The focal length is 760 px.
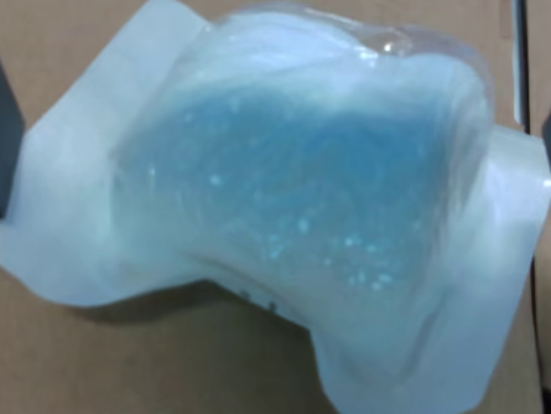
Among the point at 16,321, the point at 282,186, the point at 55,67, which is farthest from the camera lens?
the point at 55,67

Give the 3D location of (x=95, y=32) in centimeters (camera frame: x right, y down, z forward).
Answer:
(-3.7, -3.6, 15.8)

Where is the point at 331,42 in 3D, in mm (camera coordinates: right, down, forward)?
(9, -26, 124)

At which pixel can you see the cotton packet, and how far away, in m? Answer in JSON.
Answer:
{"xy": [291, 190], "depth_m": 0.105}

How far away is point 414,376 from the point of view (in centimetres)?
12.1

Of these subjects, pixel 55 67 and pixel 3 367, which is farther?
pixel 55 67

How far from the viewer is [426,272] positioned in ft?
0.369

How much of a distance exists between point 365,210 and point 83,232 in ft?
0.155

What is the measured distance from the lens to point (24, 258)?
12.4 cm

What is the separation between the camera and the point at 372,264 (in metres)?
0.105

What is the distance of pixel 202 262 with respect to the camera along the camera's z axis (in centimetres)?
11.5

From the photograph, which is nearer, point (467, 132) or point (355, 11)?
point (467, 132)

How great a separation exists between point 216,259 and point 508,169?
0.061 meters

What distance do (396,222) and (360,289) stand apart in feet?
0.034

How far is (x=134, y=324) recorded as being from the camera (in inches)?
5.04

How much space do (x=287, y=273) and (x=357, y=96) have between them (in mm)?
28

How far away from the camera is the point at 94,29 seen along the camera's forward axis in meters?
0.159

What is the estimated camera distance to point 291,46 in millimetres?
121
